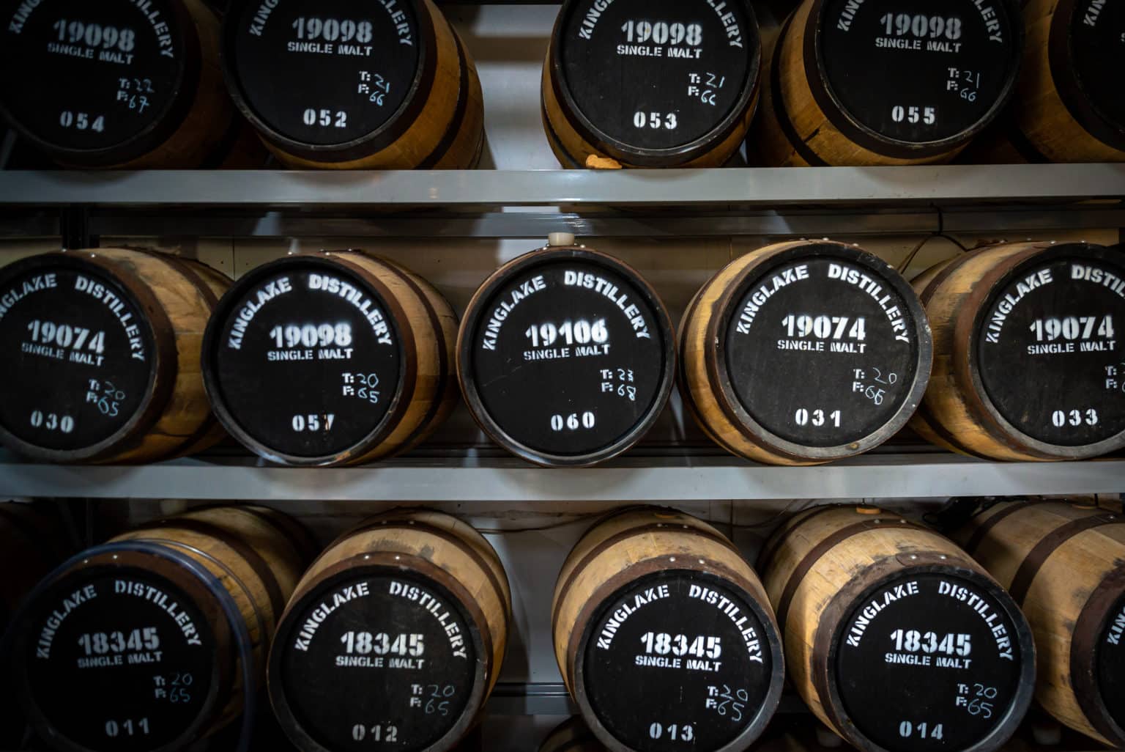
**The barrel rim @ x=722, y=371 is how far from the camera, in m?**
around 1.525 metres

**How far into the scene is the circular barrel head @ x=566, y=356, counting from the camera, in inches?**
around 61.1 inches

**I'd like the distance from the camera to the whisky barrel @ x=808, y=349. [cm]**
around 153.8 centimetres

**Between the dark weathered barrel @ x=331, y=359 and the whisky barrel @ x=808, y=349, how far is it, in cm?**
around 109.8 centimetres

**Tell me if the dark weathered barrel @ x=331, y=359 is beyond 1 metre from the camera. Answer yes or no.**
yes

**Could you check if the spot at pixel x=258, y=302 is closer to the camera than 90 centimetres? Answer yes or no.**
no

